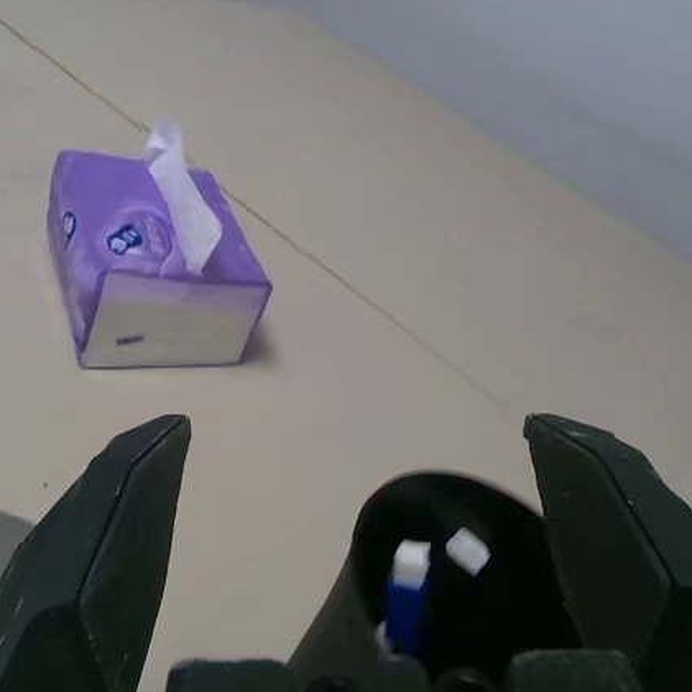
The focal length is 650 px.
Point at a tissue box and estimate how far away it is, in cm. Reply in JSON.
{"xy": [140, 309], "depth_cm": 32.7}
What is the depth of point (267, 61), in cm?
88.2
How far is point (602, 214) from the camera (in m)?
0.969
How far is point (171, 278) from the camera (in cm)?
32.0
